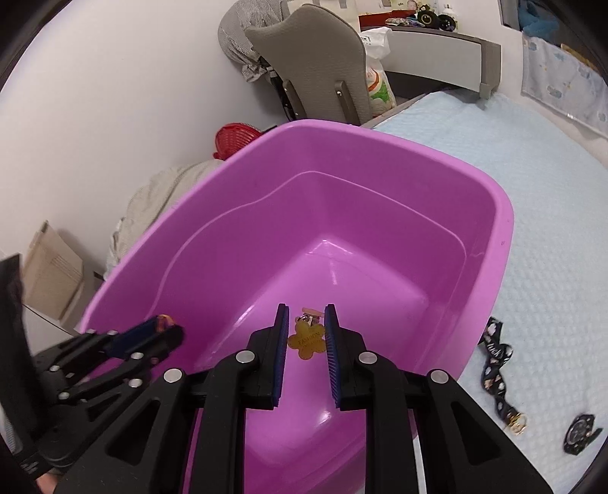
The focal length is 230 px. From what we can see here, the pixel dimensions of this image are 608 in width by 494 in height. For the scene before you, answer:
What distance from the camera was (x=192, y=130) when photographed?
0.897 metres

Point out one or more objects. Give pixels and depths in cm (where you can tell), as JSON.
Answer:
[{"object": "yellow flower charm", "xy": [306, 341], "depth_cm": 11.7}, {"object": "bed", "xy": [551, 228]}]

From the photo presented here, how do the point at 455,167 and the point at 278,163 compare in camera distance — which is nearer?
the point at 455,167

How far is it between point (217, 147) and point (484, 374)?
46.55 inches

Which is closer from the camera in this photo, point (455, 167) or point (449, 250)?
point (455, 167)

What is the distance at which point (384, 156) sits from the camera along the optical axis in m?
0.190

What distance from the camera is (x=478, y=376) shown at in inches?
7.90

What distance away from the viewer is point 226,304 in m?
0.299

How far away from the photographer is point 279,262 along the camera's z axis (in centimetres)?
33.3

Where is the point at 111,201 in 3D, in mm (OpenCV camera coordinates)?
(-921, -277, 800)

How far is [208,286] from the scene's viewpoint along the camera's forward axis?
0.868ft

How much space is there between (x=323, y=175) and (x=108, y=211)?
1.122 meters

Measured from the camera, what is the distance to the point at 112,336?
0.124 metres

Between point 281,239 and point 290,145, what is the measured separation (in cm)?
12.7

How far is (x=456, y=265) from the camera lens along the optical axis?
0.187 metres

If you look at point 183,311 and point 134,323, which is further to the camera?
point 183,311

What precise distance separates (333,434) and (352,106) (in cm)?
79.5

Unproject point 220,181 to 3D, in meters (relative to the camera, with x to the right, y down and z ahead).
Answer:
(-0.086, -0.079, 0.218)
